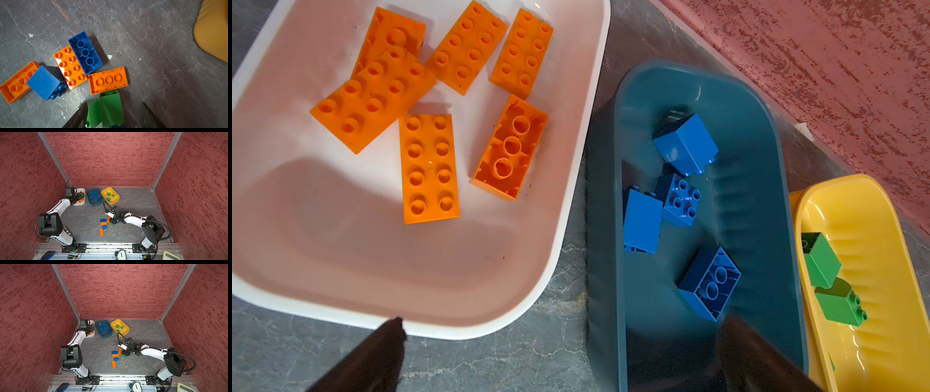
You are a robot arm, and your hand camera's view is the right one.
To reach the white tub located at (x=257, y=278), the hand has to go left.
Along the tool axis, the yellow tub located at (x=878, y=363) sits beyond the tool tip by 14.3 cm.
Lining the jaws up with the yellow tub located at (x=878, y=363) requires a translation of 33.8 cm right and 25.0 cm down.
Measured sideways from the fingers, the position of the teal-blue tub located at (x=608, y=244) is 3.1 cm right.
Moving straight along its axis, the tool tip reaches the level of the white tub located at (x=257, y=278) after 3.6 cm.
